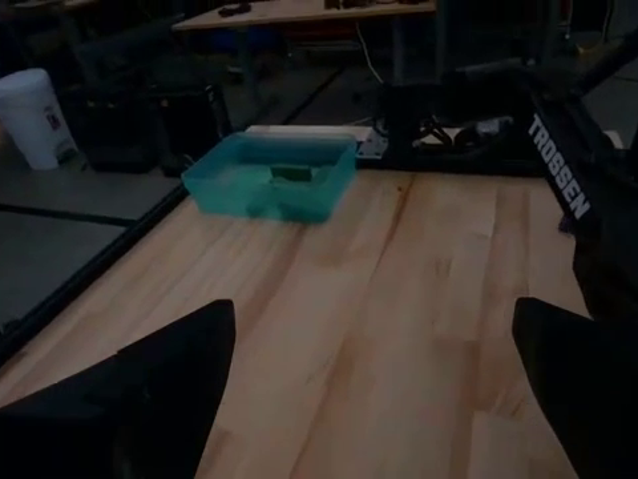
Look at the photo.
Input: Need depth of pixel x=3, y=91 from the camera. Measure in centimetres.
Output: 288
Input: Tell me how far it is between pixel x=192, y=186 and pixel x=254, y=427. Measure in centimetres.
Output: 43
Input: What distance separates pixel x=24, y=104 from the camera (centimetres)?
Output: 296
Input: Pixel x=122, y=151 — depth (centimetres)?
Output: 298
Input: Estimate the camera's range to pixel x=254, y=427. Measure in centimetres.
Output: 41
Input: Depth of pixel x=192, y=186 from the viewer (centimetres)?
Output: 72
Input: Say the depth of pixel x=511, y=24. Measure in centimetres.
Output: 279
